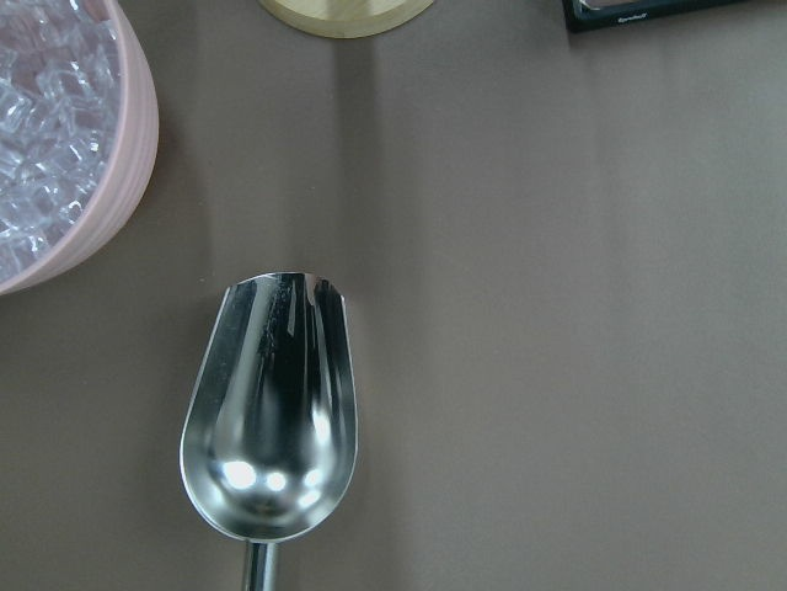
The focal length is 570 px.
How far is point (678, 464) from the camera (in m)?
0.332
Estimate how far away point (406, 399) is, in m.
0.345
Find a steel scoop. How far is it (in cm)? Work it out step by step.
Position in the image: (271, 420)
Endpoints: (245, 541), (313, 276)
Span in pixels = √((313 − 245)² + (541 − 276)²) = 274 px
Physical span ≈ 15.1 cm
Depth = focal length × physical span / span in pixels = 570 × 15.1 / 274 = 31.4 cm
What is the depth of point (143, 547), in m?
0.355
